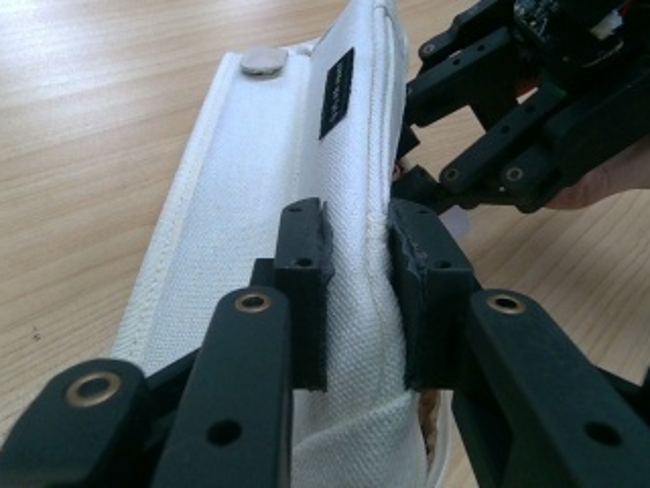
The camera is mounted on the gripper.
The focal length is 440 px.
- Determine whether the pencil case at <244, 232> or the spot at <346, 344> is closer to the camera.
- The spot at <346, 344> is closer.
